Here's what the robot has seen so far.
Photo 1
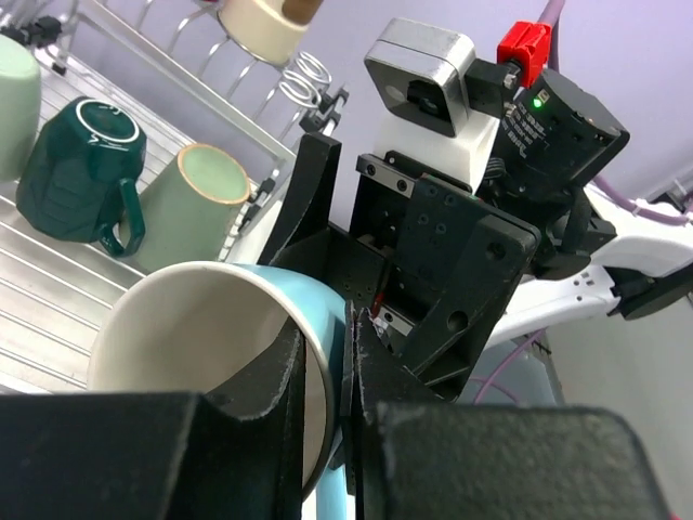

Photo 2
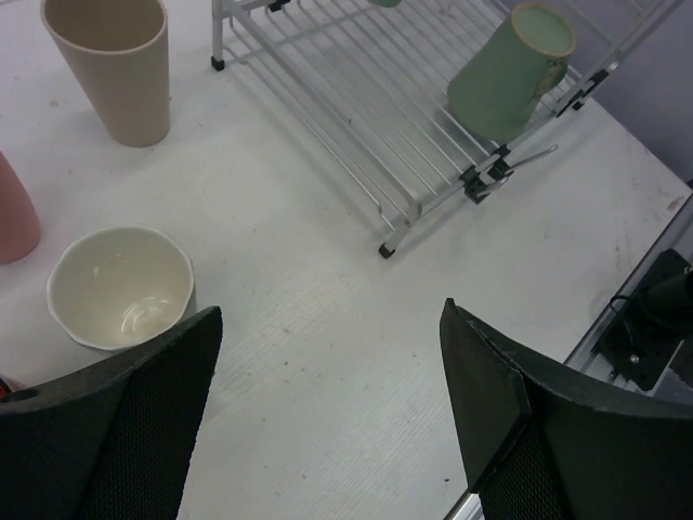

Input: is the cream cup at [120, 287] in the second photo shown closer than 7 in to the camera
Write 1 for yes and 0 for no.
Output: 0
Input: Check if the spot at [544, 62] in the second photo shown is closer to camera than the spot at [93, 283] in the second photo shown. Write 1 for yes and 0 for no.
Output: 0
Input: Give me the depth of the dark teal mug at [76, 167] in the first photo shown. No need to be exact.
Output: Depth: 13 in.
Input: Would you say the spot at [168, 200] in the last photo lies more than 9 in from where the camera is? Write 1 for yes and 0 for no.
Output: 1
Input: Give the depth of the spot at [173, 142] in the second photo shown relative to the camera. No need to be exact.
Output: Roughly 17 in from the viewpoint.
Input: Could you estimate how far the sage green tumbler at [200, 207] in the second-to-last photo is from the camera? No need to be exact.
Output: The depth is 15 in.
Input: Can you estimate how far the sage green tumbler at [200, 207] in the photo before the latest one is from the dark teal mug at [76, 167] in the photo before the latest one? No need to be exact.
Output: Around 4 in, point to point.
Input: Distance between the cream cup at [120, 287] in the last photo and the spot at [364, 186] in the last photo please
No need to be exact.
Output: 10 in or so.
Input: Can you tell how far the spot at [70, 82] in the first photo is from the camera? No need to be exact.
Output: Its depth is about 22 in.
